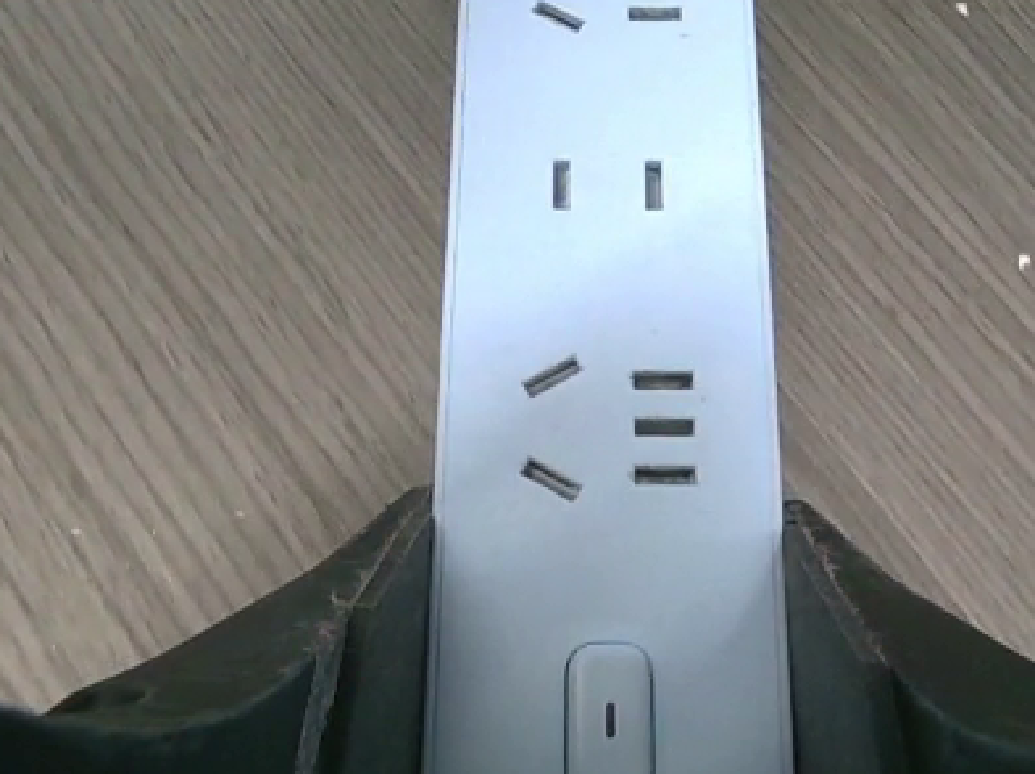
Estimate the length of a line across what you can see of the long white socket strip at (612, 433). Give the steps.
True span ≈ 4.2 cm
Edge pixels: (441, 433), (775, 433)
Span in pixels = 775 - 441 = 334 px
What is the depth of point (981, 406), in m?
0.175
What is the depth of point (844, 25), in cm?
19.7
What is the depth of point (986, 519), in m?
0.169
